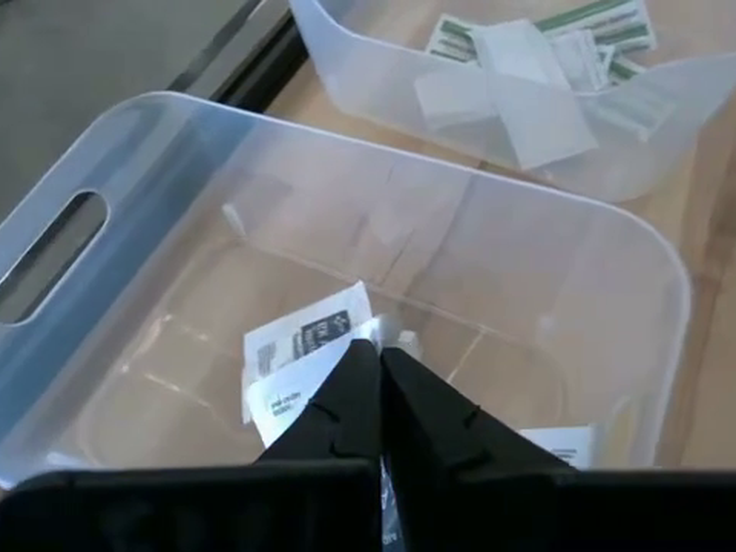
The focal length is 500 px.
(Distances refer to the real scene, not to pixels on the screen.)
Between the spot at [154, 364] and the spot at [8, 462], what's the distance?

6.7 centimeters.

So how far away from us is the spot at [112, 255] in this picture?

20.5 centimeters.

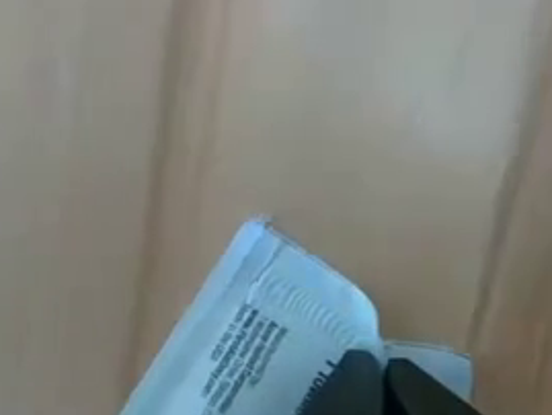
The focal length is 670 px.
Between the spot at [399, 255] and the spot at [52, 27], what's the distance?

6.4 centimeters.

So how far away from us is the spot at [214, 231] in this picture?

10.7 centimeters.

